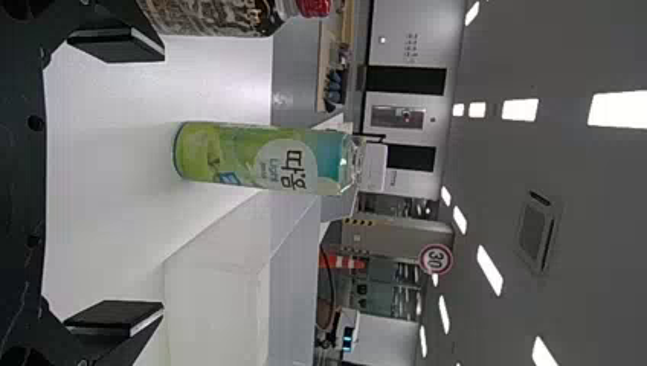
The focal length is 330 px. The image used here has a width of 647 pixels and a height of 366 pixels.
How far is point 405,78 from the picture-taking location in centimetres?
671.2

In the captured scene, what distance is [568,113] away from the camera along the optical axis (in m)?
2.920

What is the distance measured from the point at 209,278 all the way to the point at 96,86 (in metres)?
0.166

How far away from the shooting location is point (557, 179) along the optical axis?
2.975 meters

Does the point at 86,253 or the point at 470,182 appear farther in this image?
the point at 470,182

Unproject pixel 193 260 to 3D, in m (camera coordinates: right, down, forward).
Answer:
(-0.114, 0.069, 0.286)

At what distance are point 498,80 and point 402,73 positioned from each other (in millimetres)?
2469

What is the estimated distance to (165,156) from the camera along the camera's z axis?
10.76 inches

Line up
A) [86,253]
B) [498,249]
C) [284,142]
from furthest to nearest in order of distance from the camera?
[498,249] → [284,142] → [86,253]

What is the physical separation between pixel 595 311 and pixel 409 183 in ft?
15.674

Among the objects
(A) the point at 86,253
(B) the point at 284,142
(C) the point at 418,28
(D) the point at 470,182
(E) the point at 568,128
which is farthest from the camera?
(C) the point at 418,28

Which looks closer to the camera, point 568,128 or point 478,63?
point 568,128

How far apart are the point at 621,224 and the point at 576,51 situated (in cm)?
161.9

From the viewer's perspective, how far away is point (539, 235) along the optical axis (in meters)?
3.179

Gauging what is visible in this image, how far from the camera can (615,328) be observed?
2204 mm

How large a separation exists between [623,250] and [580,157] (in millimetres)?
839

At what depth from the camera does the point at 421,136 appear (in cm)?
685.5

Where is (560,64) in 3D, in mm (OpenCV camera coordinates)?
(2241, -1106, 3100)

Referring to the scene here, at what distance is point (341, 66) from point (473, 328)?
3995 millimetres

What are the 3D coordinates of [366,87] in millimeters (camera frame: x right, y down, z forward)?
(900, -1976, 6957)

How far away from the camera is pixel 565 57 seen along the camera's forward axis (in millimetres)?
3040

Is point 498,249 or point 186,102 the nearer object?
point 186,102

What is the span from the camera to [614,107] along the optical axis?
239.1 cm
